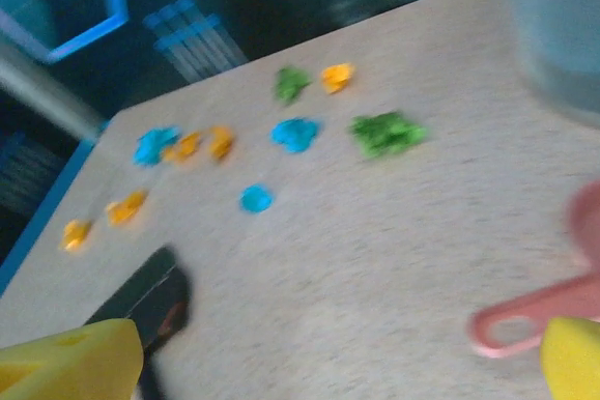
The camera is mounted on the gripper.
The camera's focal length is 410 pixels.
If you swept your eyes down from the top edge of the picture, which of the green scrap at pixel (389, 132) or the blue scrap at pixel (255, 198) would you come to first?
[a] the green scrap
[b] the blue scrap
a
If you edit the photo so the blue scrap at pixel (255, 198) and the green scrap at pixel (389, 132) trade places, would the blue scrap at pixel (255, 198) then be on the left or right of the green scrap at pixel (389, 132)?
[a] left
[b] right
b
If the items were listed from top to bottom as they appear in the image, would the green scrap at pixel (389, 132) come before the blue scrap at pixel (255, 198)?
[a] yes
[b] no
a
